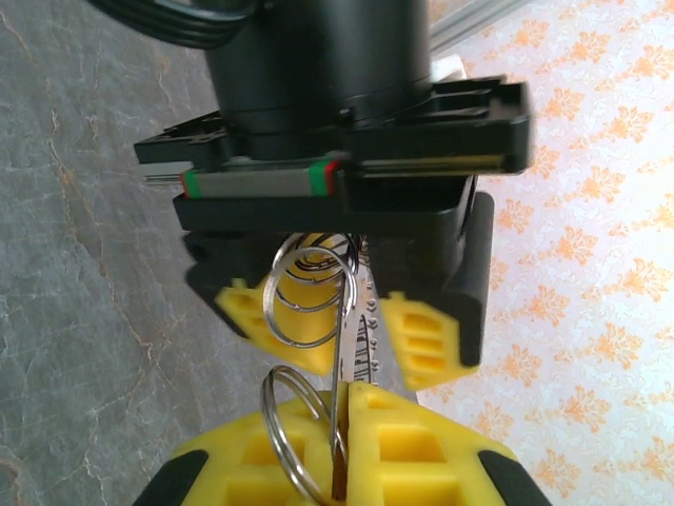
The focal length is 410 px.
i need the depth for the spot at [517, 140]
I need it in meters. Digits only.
0.071

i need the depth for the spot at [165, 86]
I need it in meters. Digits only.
0.386

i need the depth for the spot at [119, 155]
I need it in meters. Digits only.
0.313

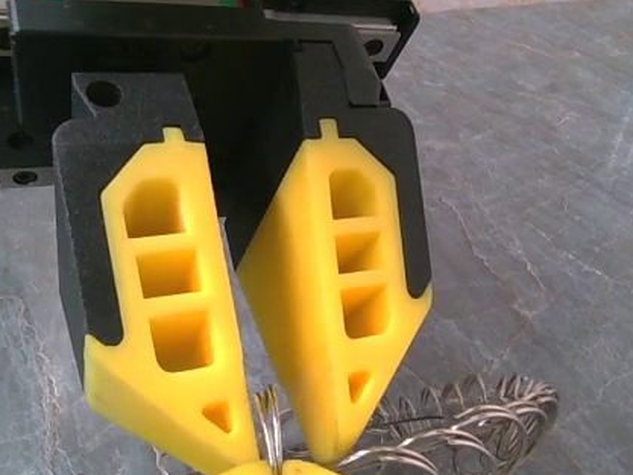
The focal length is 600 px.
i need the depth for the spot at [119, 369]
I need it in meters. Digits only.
0.095

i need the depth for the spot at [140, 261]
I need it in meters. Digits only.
0.101

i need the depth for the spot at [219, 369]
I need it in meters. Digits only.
0.102

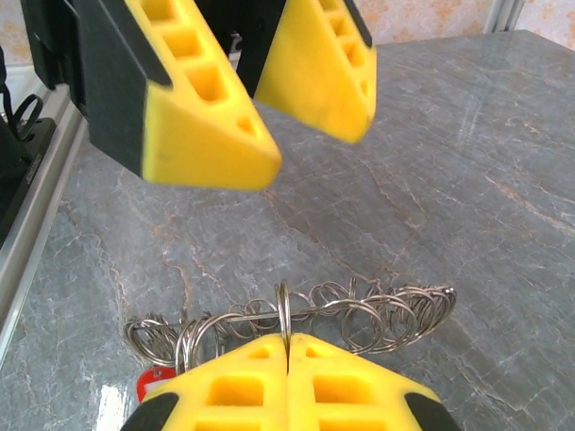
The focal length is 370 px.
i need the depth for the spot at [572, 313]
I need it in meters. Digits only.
0.234

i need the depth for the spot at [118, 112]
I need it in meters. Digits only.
0.103

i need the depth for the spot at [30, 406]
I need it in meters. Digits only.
0.204

